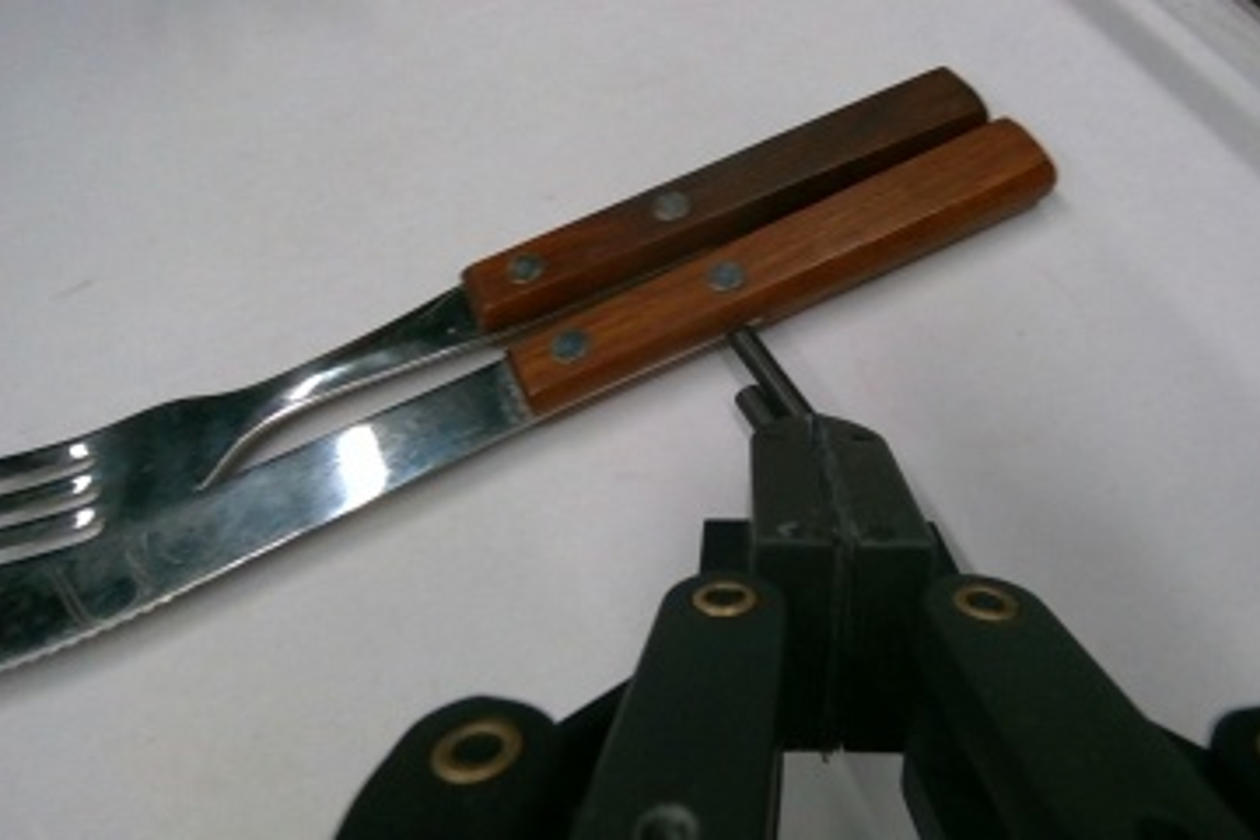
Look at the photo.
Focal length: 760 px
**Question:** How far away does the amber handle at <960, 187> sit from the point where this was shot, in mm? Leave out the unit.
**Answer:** 127

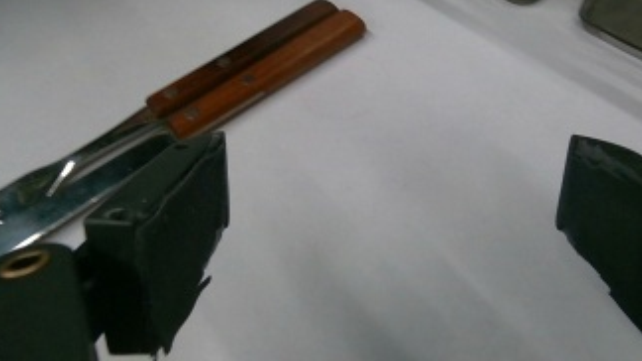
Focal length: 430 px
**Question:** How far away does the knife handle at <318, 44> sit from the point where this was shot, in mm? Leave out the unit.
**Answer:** 193

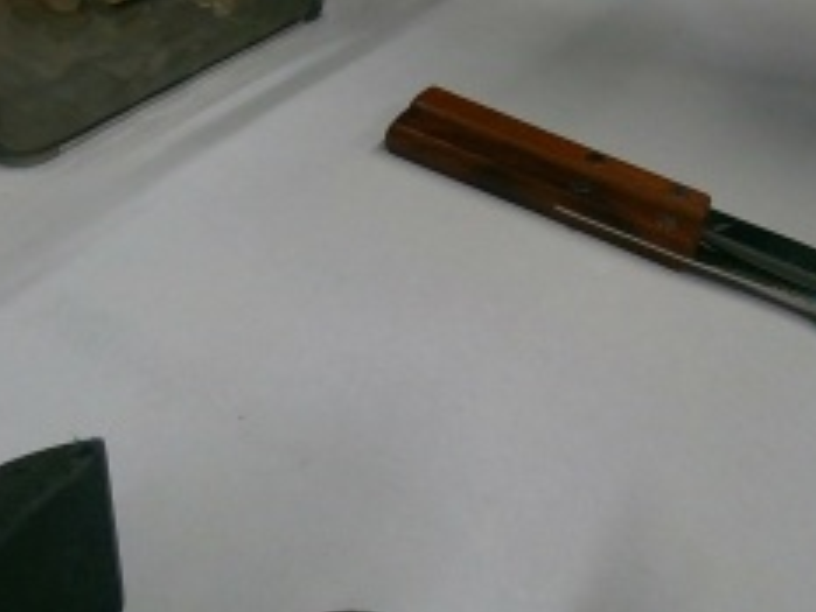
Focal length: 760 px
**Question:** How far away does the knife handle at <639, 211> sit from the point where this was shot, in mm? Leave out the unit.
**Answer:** 218

